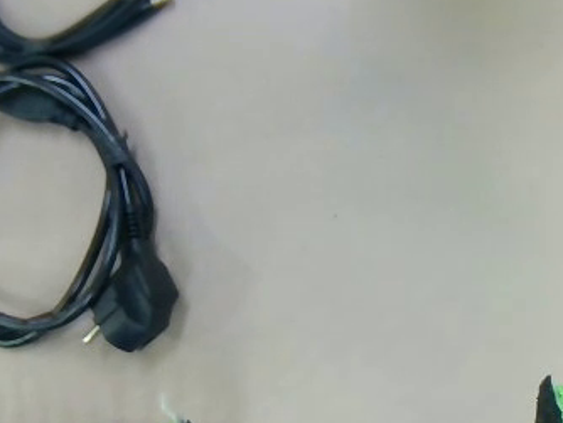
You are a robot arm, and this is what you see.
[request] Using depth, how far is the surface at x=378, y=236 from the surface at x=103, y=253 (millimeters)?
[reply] 139 mm.
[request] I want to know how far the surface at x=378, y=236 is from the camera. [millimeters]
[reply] 296 mm.
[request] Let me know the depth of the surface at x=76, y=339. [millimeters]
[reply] 320 mm.
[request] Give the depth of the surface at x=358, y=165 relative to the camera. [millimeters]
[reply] 300 mm.
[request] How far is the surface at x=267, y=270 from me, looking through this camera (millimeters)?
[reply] 304 mm.
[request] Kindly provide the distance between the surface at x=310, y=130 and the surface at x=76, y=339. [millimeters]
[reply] 169 mm.
